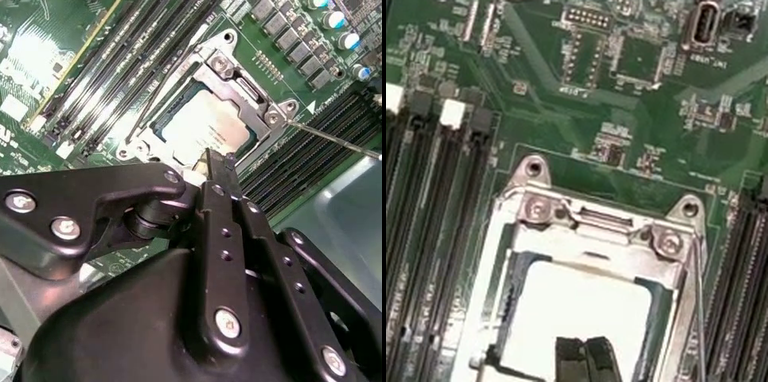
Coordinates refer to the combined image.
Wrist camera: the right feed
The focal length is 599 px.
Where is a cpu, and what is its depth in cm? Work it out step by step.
Position in the image: (574, 316)
Opposite edges: (515, 312), (641, 346)
Size in pixels = √((641 - 515)² + (346 - 312)²) = 131 px
Physical size ≈ 4.4 cm
Depth = focal length · physical size / size in pixels = 599 · 4.4 / 131 = 20.1 cm
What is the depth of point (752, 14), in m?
0.205
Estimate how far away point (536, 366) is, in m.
0.200
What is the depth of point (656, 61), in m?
0.207
